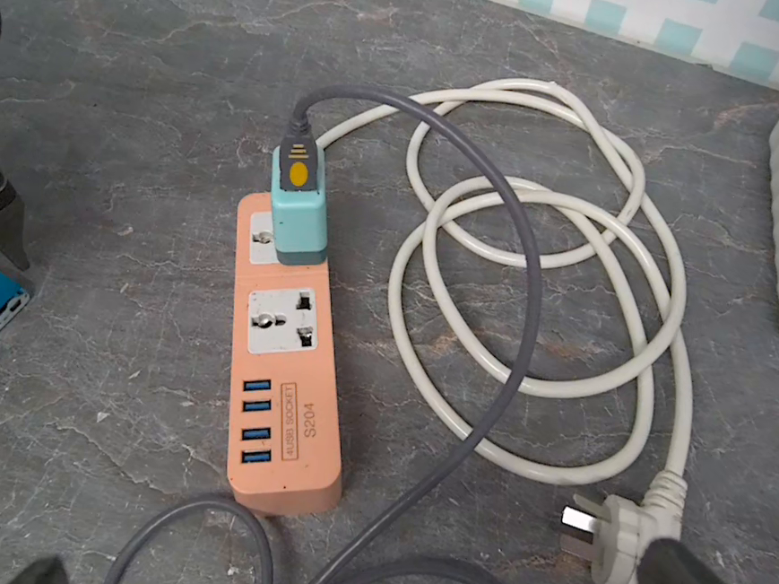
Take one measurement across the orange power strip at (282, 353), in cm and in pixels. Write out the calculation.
True size ≈ 4.8 cm
Endpoints: (232, 353), (333, 353)
Size in the image = 333 - 232 = 101 px
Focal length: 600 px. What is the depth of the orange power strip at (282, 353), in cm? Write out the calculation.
Distance from the camera = focal length * true size / size in the image = 600 * 4.8 / 101 = 28.5 cm
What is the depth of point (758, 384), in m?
0.314
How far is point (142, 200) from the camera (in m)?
0.386
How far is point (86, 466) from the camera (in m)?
0.290
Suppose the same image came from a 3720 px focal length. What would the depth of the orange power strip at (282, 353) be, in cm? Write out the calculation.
Distance from the camera = focal length * true size / size in the image = 3720 * 4.8 / 101 = 176.8 cm
